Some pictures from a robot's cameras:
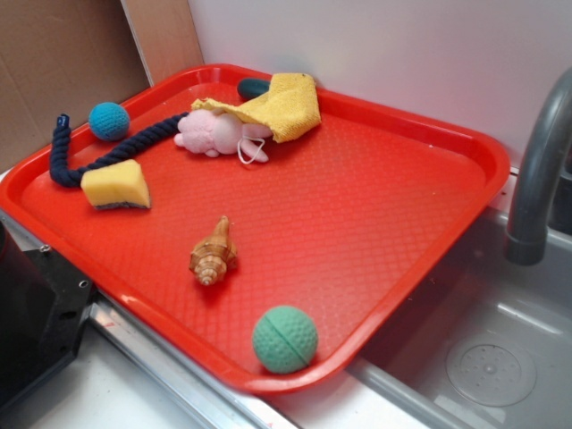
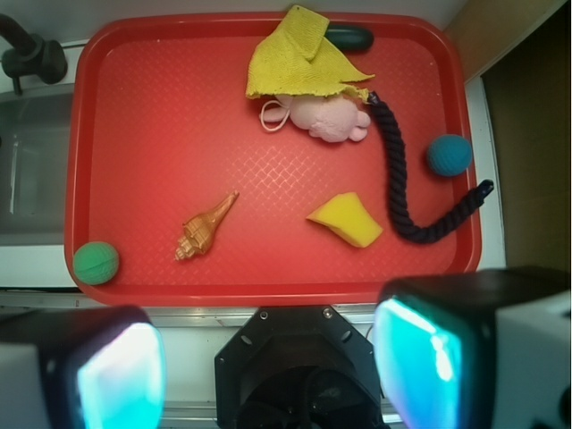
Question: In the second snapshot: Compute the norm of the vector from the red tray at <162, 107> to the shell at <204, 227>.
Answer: 14 cm

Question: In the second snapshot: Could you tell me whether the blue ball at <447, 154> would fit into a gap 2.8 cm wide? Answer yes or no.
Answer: no

